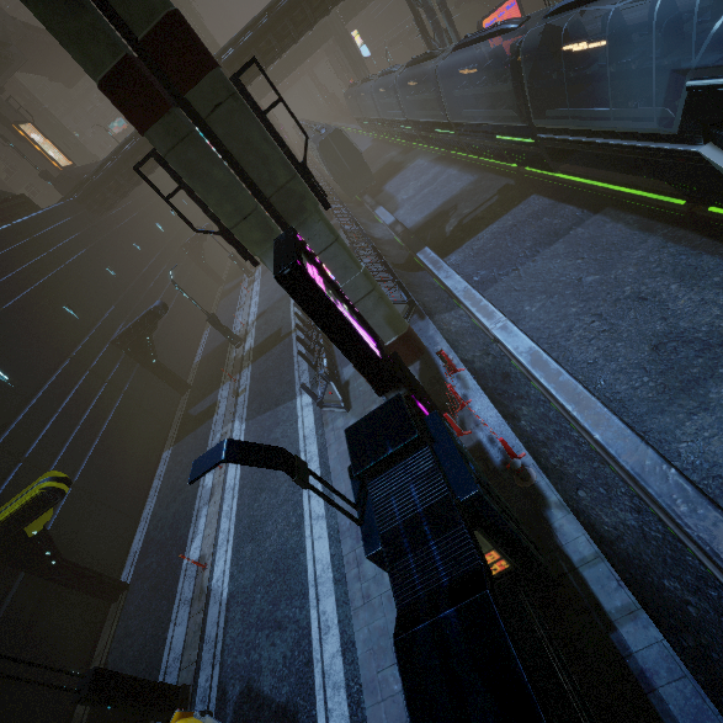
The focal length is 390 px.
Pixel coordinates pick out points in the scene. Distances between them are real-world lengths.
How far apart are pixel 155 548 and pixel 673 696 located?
15.2 m

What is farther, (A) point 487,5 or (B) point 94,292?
(A) point 487,5

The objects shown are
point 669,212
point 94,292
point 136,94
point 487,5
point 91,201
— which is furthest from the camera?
point 487,5

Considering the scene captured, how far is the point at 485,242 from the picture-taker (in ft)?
57.1

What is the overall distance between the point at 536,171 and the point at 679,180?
370 inches

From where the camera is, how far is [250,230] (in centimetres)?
984

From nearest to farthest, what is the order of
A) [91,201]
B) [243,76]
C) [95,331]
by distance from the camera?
[95,331] < [243,76] < [91,201]

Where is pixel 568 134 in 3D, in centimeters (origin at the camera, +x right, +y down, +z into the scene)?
(681, -747, 1283)

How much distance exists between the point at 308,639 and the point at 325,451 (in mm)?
5055

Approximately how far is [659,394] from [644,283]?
3.86m

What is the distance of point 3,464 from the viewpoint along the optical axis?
44.6ft

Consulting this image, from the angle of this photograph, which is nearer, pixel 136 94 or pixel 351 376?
pixel 136 94

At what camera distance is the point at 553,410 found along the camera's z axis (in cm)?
1002

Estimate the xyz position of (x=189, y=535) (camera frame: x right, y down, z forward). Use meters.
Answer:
(-6.07, 6.10, 13.99)

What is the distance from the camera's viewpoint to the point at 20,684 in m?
11.1

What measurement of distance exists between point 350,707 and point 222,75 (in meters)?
12.7

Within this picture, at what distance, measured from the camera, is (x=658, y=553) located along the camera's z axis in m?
6.89

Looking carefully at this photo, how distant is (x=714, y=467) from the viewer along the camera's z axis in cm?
739

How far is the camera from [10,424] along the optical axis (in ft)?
48.7

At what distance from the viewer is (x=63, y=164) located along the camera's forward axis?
34.4m

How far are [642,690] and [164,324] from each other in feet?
93.3

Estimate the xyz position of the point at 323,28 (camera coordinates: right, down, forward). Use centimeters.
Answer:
(-463, -4040, 4727)

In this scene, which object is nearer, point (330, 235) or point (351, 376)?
point (330, 235)
